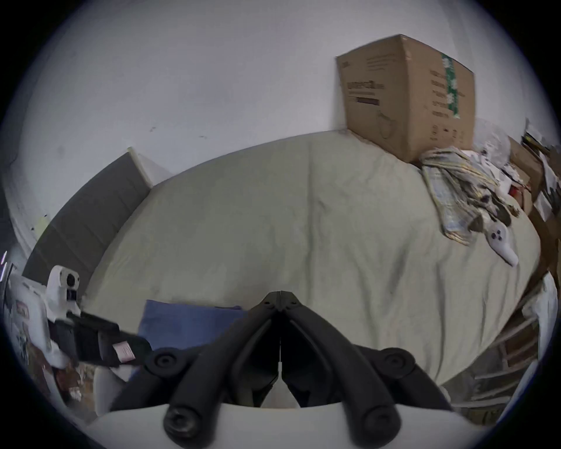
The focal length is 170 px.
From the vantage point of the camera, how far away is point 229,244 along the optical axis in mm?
371

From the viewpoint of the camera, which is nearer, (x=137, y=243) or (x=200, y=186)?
(x=137, y=243)

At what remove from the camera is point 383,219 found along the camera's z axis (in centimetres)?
32.2

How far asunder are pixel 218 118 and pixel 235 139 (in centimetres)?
17.6

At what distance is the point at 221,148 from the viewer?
3.184 feet

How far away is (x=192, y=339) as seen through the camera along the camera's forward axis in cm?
20.7

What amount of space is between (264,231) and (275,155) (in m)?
0.492

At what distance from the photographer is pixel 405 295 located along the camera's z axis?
0.198 meters

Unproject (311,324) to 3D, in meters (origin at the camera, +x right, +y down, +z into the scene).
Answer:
(0.014, 0.044, 0.065)

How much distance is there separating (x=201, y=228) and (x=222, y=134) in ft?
2.492

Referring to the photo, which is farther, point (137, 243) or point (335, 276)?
point (137, 243)

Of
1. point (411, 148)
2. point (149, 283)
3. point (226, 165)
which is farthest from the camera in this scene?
point (226, 165)

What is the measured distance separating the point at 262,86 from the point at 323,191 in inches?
31.45

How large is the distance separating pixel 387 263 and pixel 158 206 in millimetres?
917

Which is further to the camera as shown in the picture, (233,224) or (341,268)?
(233,224)

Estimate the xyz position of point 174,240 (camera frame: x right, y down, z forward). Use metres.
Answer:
(-0.319, 0.047, 0.434)

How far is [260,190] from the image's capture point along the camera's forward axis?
516 mm

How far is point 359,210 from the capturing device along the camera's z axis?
0.359 metres

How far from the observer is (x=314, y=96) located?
795 millimetres

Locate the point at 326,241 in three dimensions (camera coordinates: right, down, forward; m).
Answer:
(0.092, 0.032, 0.318)

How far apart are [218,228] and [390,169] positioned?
1.883ft

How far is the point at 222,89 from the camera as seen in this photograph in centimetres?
72.1

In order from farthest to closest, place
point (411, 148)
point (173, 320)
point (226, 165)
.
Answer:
point (226, 165) → point (411, 148) → point (173, 320)
